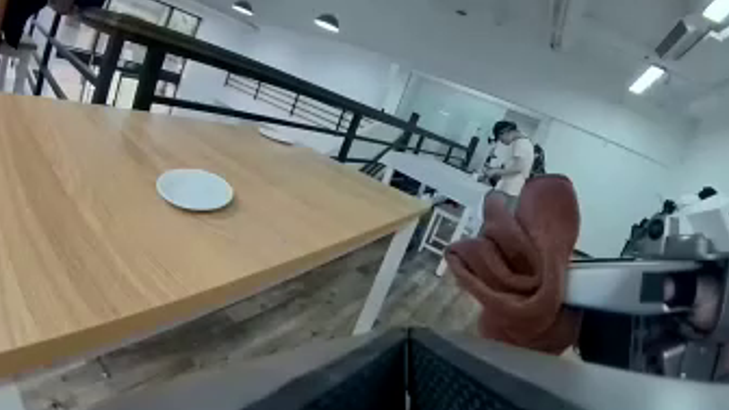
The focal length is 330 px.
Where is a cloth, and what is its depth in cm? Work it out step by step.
Location: (526, 254)
Edge pixels: (448, 265), (569, 265)
Size in the image = 569 - 448 = 121 px
True size: about 7.1 cm
Distance = focal length * true size / size in the image = 330 * 7.1 / 121 = 19.4 cm
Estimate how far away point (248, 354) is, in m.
1.08
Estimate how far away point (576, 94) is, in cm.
530.2
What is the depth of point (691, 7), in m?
2.82
